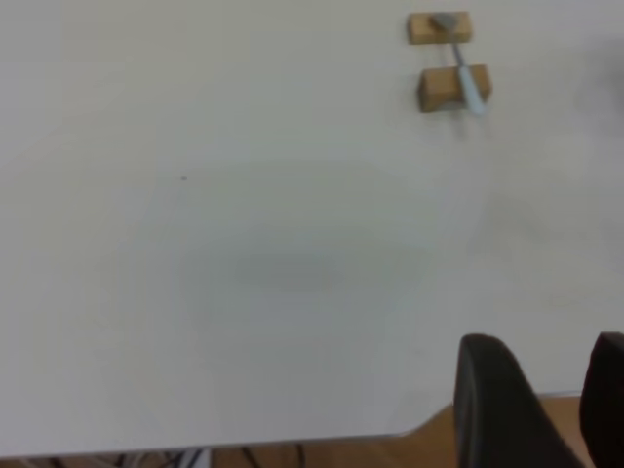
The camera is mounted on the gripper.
Looking at the surface at (318, 98) and the surface at (118, 298), the camera sits closer to the surface at (118, 298).
In camera coordinates, the surface at (322, 344) has a depth of 47.7 cm.
The surface at (512, 86) lies at a distance from the surface at (118, 298) of about 41.6 cm.
Between the surface at (512, 86) and the surface at (569, 405), the nearer to the camera turns out to be the surface at (569, 405).
From the lens, the surface at (90, 20) is about 61.9 cm away.
From the lens, the surface at (371, 66) is about 59.7 cm away.
